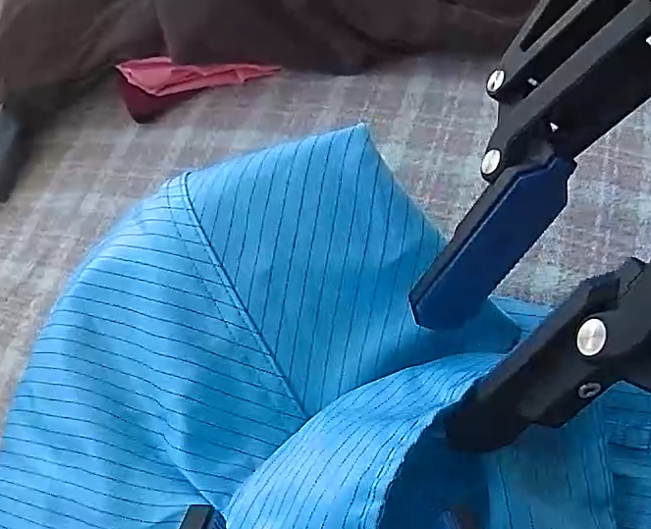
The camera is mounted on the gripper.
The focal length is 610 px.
Question: distance from camera to pixel x=625, y=99? Report lengths in cm. Just the number.
Answer: 13.0

Question: How much distance separates the camera from pixel x=486, y=461? Report lengths in cm. Just the number.
Answer: 14.8

Question: Which is farther out, pixel x=433, y=131 or pixel x=282, y=419?
Answer: pixel x=433, y=131

Question: distance camera pixel x=621, y=239
Report lengths in cm. Just the number.
Answer: 22.8

Question: how far away is pixel x=152, y=418 from the camera in this shot
Report lengths in cm. Just the number.
Answer: 18.2

Question: What's the length of the vector from pixel x=282, y=419 to pixel x=621, y=239? Report lengths in cm. Just the number.
Answer: 15.4

Question: How far away does pixel x=250, y=199 sit from the point where this was shot? Report lengths in cm. Just the number.
Answer: 18.7

